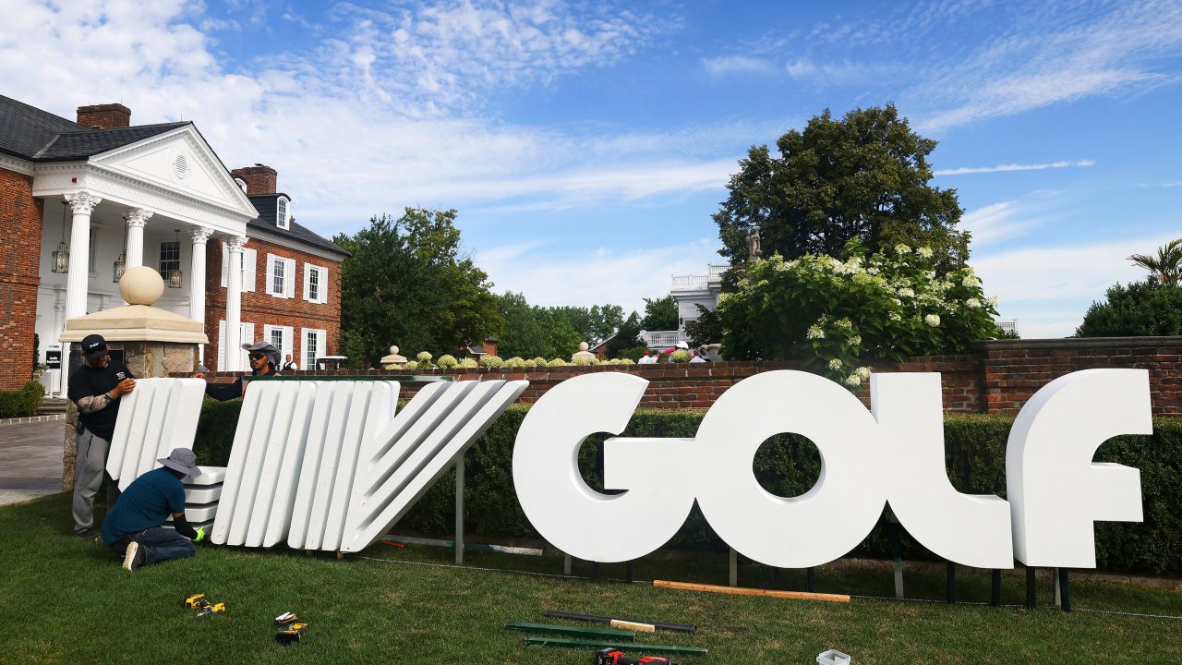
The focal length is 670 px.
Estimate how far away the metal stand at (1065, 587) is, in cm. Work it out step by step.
Edge pixels: (1062, 568), (1065, 612)
True size ~ 30.3 cm
Size in the image = sqrt((1065 - 1062)**2 + (612 - 568)**2) = 44 px
Distance = focal length * true size / size in the image = 670 * 30.3 / 44 = 461.4 cm
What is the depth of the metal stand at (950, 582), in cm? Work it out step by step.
Edge pixels: (951, 561), (951, 603)
True size ~ 30.1 cm
Size in the image = 603 - 561 = 42 px
Distance = focal length * true size / size in the image = 670 * 30.1 / 42 = 480.2 cm
